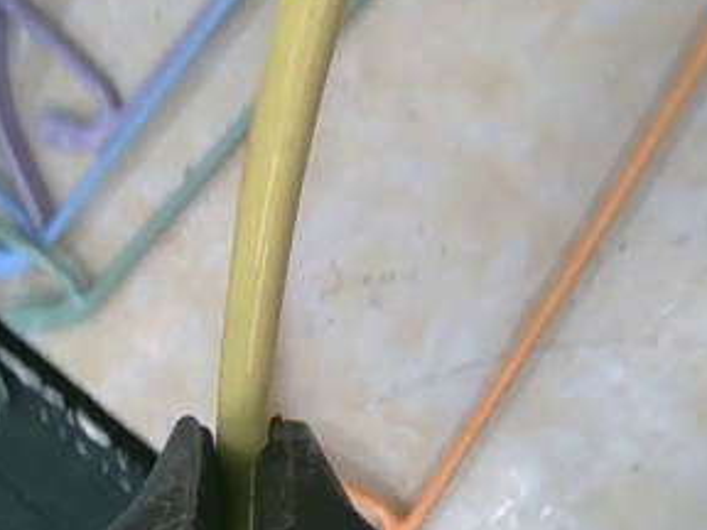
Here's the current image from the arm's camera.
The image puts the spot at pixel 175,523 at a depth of 4 inches.
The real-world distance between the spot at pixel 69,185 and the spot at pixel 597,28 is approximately 7 inches.
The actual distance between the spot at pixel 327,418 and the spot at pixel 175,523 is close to 10 inches.
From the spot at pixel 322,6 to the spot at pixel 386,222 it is 9 inches.
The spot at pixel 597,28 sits 13 inches from the camera.
